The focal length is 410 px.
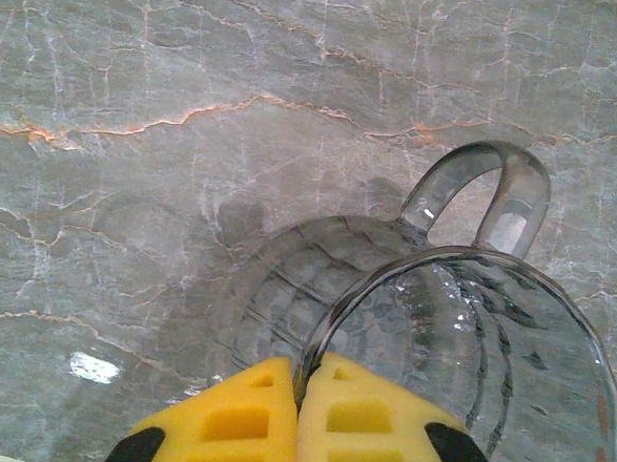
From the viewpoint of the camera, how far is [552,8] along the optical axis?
202 mm

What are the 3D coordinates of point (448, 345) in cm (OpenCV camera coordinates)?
(4.8, 3.9, 14.2)

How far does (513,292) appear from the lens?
0.359 ft

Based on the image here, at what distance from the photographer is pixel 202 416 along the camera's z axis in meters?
0.067

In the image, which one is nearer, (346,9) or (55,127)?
(55,127)

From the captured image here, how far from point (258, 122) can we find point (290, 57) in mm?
32

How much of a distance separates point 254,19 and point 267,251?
100 mm

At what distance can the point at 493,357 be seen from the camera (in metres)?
0.127

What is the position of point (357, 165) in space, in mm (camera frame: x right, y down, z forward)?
(22, -29, 184)

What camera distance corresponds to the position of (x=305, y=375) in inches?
3.16

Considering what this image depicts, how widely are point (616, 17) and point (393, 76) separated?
0.124 meters

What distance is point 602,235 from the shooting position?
0.682 feet

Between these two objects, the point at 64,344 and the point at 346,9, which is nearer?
the point at 64,344

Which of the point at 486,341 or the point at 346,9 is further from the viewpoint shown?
the point at 346,9

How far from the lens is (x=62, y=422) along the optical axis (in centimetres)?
16.2

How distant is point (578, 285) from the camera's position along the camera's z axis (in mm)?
205

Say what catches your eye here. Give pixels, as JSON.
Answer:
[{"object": "clear glass mug", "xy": [473, 340]}]

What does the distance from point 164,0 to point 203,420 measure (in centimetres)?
16.8
